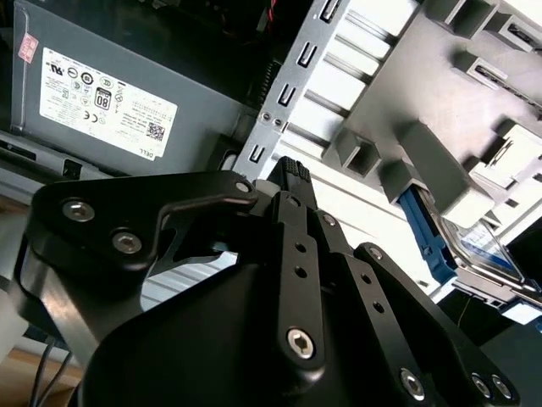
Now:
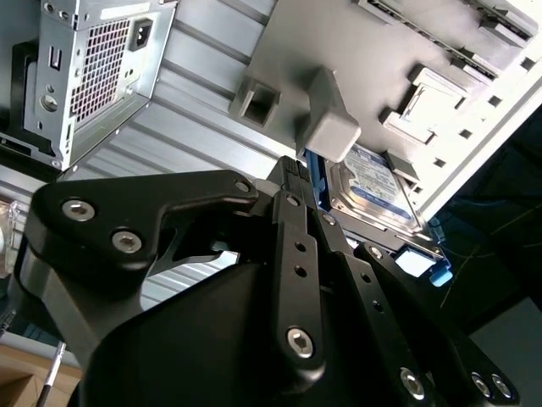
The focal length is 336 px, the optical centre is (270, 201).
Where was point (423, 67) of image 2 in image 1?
[514, 123]
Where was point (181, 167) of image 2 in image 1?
hidden
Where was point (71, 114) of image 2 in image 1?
hidden
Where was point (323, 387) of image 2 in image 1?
on the gripper
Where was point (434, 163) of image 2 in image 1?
[507, 203]
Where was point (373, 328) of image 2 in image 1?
on the gripper
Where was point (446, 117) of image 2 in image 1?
[529, 166]
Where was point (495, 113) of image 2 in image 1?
out of view
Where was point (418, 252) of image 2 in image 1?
[530, 304]
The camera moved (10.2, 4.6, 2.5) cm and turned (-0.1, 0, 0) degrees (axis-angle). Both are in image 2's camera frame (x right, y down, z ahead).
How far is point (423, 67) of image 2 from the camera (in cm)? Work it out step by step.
In image 1: (514, 123)
Lens distortion: small
Corrected for the turn = (514, 123) rotated by (0.1, 0, 0) degrees = (514, 122)
Disparity in x = 514 - 423 = 91 px
Pixels from centre = 514 - 270 = 244 px
Depth = (focal length · move right - pixels from centre · move ahead) / disparity = (336 · 10.2 - 244 · 2.5) / 91 = (3427.2 - 610) / 91 = 2817.2 / 91 = 31.0 cm
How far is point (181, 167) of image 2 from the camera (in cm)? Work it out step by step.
In image 1: hidden, so can't triangulate
Depth by eye ≈ 40.0 cm
